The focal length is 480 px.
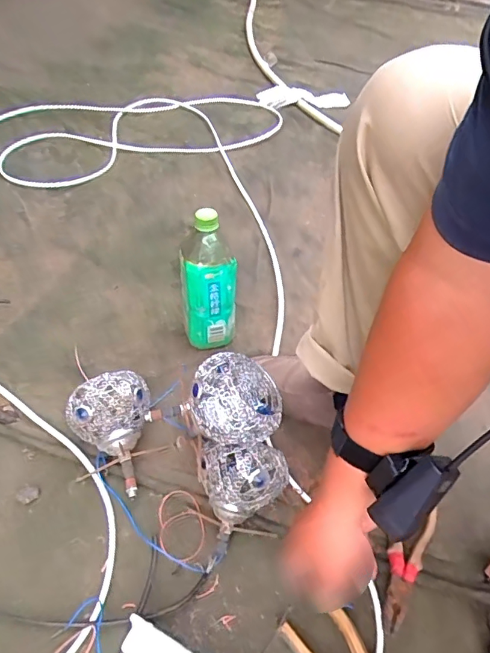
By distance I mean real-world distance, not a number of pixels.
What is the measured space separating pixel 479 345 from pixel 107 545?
1.534 feet

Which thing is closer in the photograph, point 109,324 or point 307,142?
point 109,324

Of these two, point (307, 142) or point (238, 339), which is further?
point (307, 142)

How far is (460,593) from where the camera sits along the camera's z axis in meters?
0.537

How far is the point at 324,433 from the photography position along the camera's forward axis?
2.051 ft

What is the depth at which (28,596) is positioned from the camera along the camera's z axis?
51.9 cm

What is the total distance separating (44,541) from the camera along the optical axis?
565 mm

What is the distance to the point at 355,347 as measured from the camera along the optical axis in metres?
0.498

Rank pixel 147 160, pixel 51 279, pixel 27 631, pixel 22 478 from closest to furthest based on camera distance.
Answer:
pixel 27 631
pixel 22 478
pixel 51 279
pixel 147 160

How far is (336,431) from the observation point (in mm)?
389

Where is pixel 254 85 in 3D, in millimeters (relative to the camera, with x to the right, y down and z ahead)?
(32, -769, 1520)

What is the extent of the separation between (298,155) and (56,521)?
96.0 cm

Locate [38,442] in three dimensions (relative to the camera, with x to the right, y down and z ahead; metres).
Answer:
(-0.277, 0.155, 0.639)

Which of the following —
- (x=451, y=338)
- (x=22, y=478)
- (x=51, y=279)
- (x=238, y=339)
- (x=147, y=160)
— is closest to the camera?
(x=451, y=338)

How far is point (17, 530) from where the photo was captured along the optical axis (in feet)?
1.880

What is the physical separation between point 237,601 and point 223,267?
408 millimetres

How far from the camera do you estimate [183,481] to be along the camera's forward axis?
613mm

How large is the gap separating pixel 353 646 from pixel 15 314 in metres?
0.679

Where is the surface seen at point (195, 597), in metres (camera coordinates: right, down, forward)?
(-0.055, 0.299, 0.524)

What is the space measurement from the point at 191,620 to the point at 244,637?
59 millimetres

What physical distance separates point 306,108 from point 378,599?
44.27 inches

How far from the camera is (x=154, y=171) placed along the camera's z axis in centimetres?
108.7

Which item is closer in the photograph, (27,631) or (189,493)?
(27,631)
